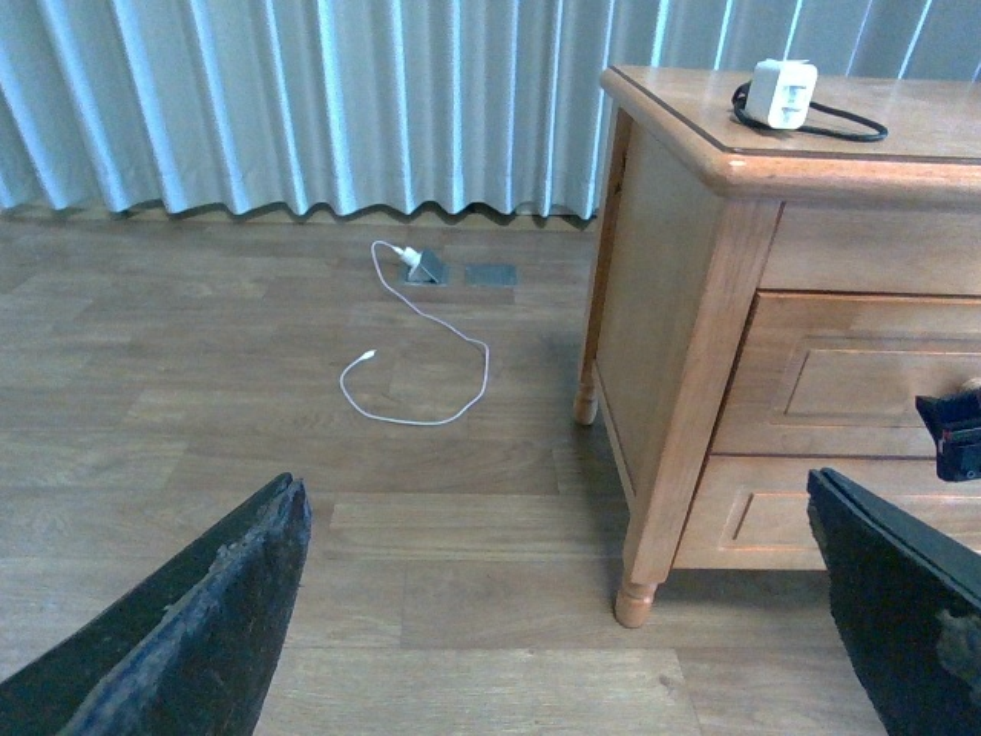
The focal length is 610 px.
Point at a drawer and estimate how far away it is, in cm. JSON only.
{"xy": [833, 368], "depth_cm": 46.8}
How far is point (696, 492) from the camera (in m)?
0.54
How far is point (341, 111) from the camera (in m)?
1.63
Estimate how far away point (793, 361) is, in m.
0.46
